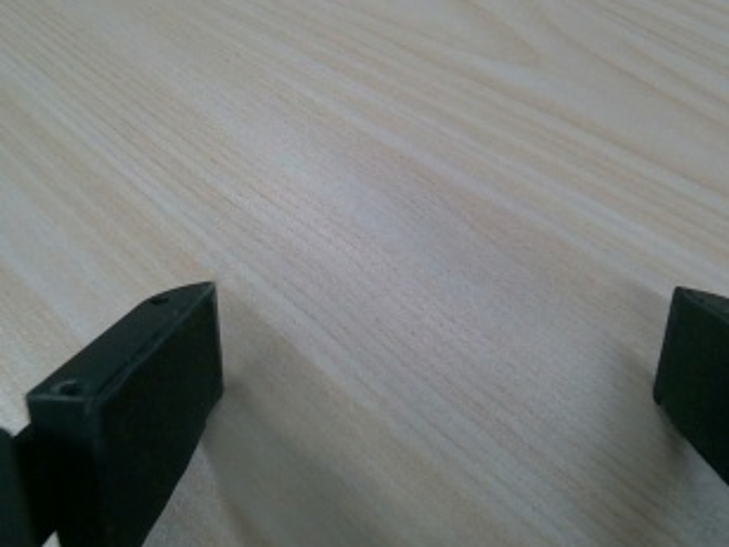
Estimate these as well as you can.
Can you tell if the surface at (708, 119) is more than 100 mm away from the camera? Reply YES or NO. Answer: YES
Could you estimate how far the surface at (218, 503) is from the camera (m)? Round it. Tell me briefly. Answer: Along the camera's viewing axis, the surface at (218, 503) is 0.09 m out.
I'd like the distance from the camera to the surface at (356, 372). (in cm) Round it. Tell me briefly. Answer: The estimated depth of the surface at (356, 372) from the camera is 10 cm.
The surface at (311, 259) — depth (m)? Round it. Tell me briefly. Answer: The camera sees the surface at (311, 259) at a depth of 0.12 m.
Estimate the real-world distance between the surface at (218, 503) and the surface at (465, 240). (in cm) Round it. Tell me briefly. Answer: The real-world distance between the surface at (218, 503) and the surface at (465, 240) is approximately 7 cm.
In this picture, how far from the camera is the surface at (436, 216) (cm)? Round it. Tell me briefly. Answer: Measured from the camera, the surface at (436, 216) is 12 cm away.
